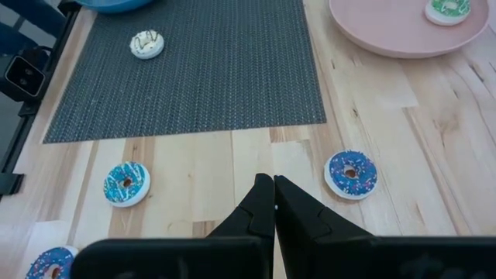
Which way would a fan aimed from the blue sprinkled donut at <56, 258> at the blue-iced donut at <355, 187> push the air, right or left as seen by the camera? right
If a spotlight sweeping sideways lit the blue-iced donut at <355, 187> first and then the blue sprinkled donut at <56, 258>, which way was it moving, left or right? left
